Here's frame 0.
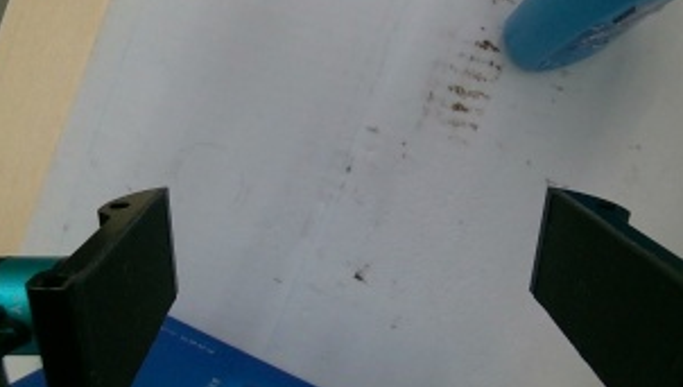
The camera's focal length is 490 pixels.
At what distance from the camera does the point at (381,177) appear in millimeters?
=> About 347 millimetres.
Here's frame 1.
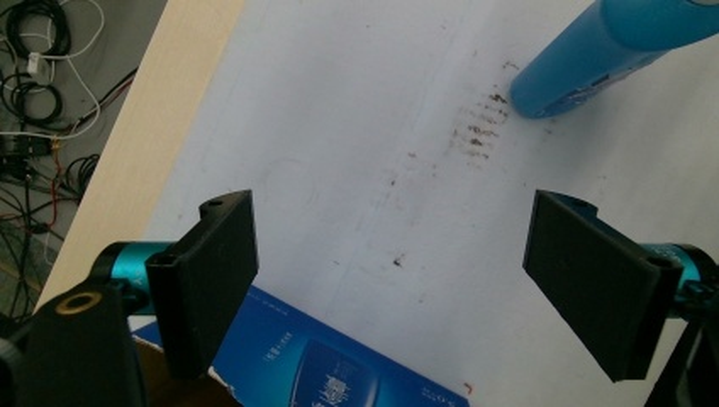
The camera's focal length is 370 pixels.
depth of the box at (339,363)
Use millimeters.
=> 298 millimetres from the camera.
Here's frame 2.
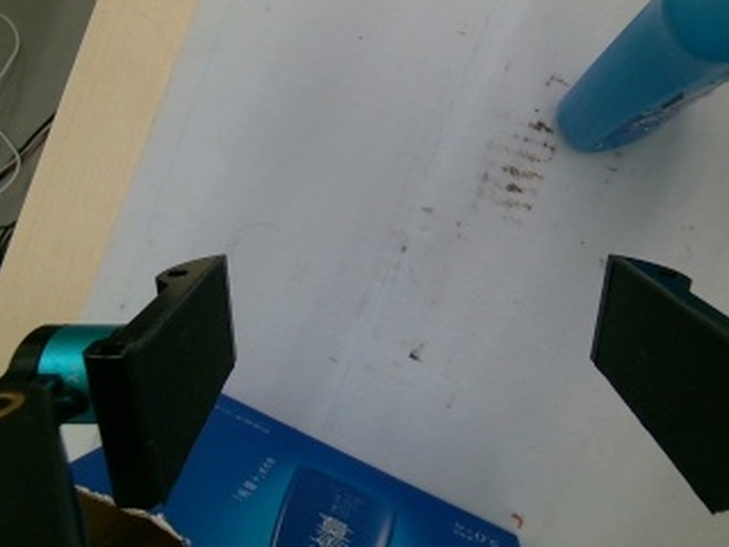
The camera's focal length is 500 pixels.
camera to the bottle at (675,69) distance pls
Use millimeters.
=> Around 204 millimetres.
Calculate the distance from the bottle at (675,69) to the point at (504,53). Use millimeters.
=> Roughly 155 millimetres.
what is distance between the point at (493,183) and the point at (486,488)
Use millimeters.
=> I'd say 215 millimetres.
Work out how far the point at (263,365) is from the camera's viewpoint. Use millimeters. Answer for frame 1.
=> About 249 millimetres from the camera.
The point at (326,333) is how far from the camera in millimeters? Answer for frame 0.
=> About 350 millimetres from the camera.
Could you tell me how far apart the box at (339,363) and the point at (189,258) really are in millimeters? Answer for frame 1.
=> It's about 256 millimetres.
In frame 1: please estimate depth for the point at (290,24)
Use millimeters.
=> Roughly 362 millimetres.
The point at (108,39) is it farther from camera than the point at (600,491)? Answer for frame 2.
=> yep
